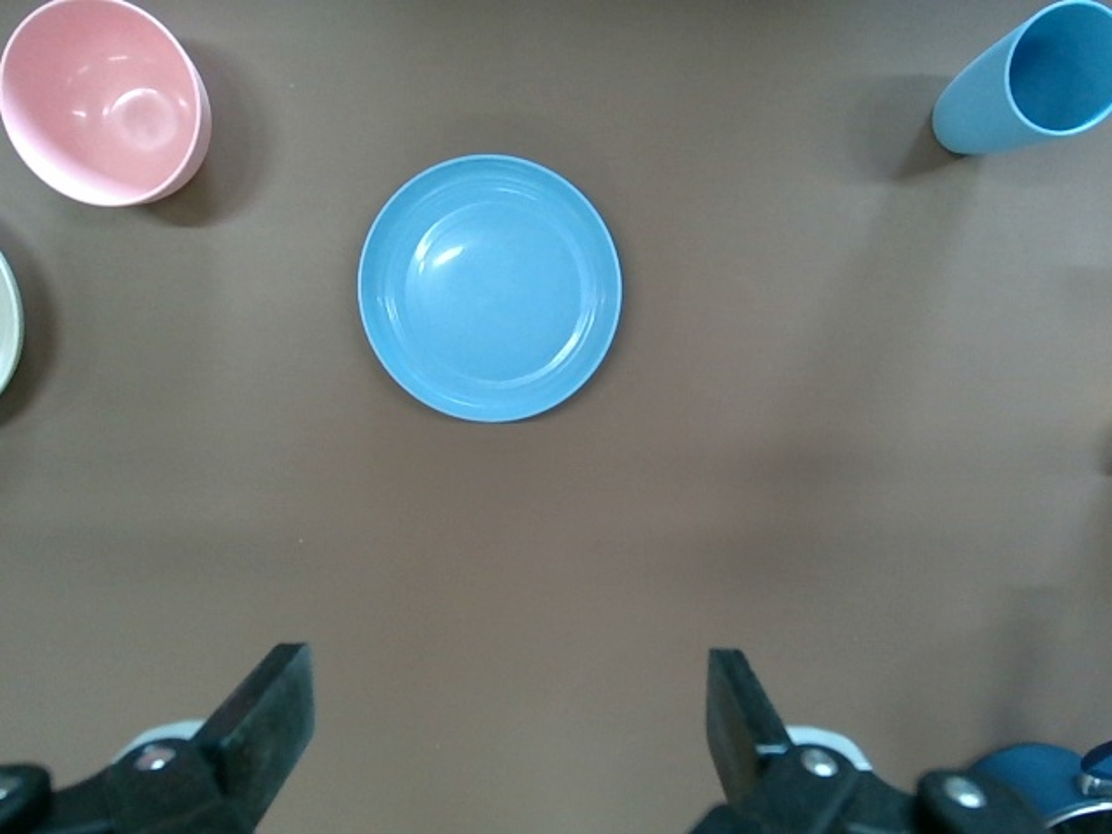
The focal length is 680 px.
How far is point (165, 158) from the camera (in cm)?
50.1
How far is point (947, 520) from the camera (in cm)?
56.2
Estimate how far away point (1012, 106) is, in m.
0.423
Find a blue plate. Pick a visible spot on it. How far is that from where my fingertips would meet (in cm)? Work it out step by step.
Where the fingertips would meet: at (516, 664), depth ≈ 16.4 cm
Blue plate: at (489, 264), depth ≈ 52.2 cm
Forward = object depth − fingertip depth = 52.2 − 16.4 = 35.8 cm
Right of the fingertips ≈ -4.5 cm
Down from the fingertips ≈ -18.0 cm
Distance = √(forward² + right² + down²) = √(35.8² + (-4.5)² + (-18.0)²) = 40.3 cm
